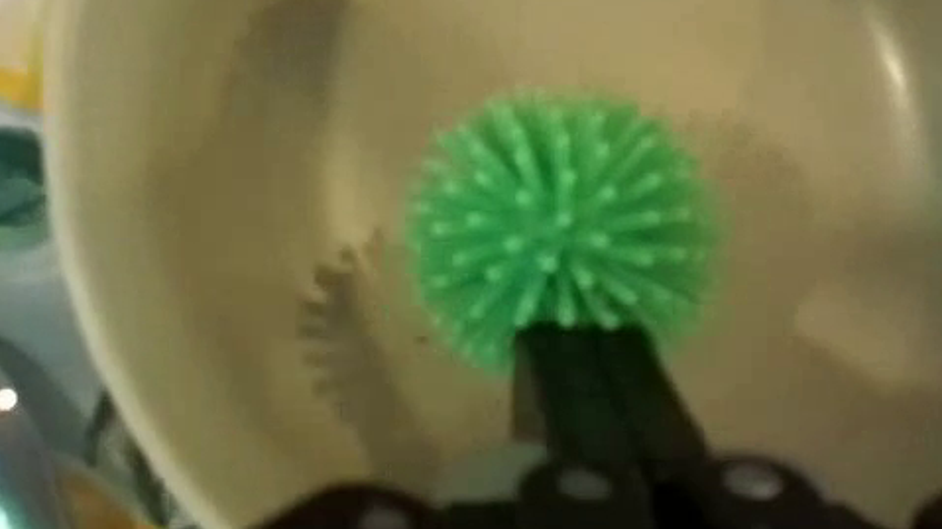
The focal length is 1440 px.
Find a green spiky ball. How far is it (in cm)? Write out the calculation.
Position in the image: (557, 225)
Endpoints: (410, 250), (704, 196)
Size in the image = √((704 - 410)² + (250 - 196)²) = 299 px
Physical size ≈ 3.7 cm
Depth = focal length × physical size / size in the image = 1440 × 3.7 / 299 = 17.8 cm
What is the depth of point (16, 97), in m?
0.236
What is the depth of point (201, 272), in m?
0.191
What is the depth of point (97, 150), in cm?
17.2
